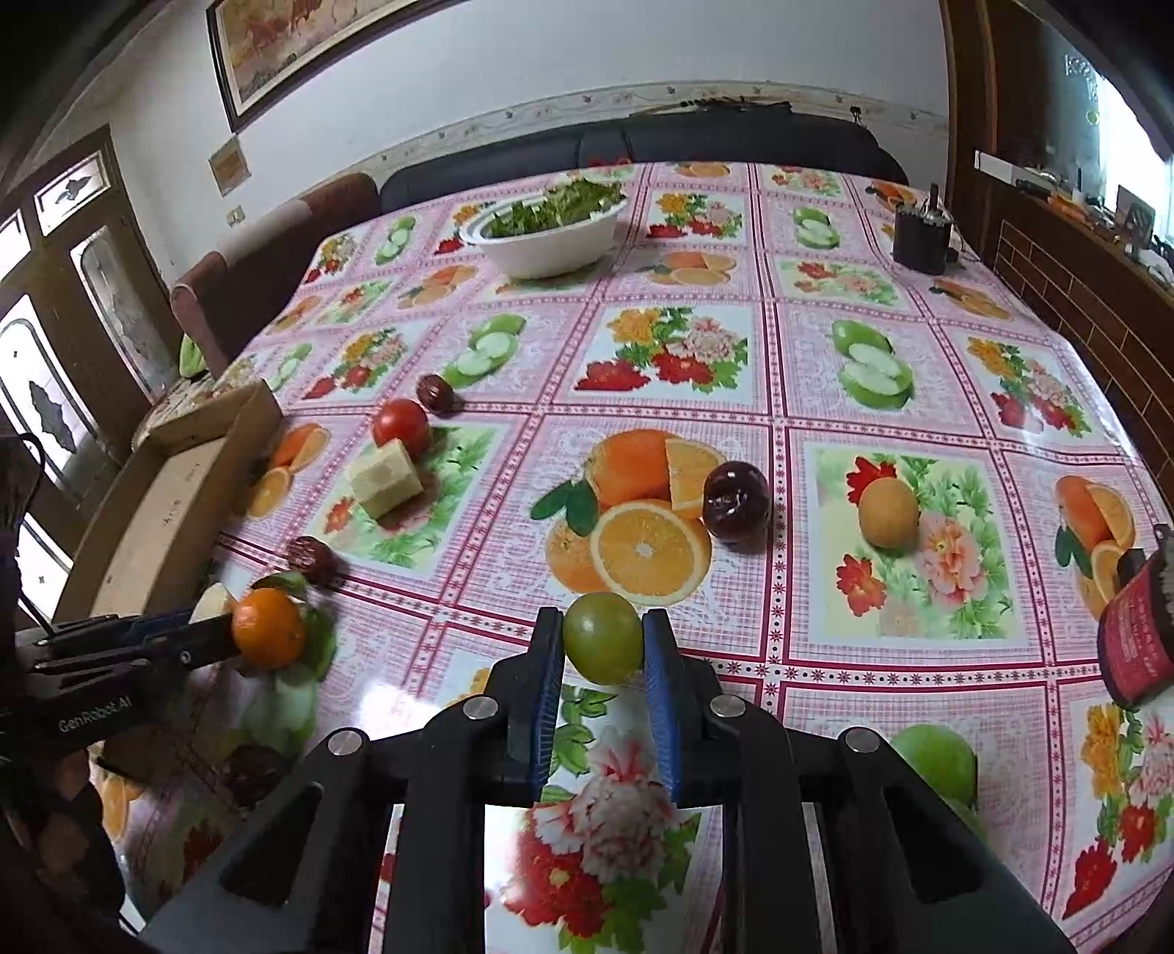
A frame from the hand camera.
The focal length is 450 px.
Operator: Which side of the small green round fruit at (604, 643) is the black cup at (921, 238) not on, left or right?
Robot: Left.
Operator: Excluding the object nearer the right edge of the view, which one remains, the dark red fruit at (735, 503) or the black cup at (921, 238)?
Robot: The dark red fruit.
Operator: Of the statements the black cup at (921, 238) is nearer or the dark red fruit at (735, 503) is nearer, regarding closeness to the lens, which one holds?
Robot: The dark red fruit is nearer.
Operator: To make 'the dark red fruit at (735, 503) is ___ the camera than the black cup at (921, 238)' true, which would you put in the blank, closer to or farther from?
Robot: Closer to.
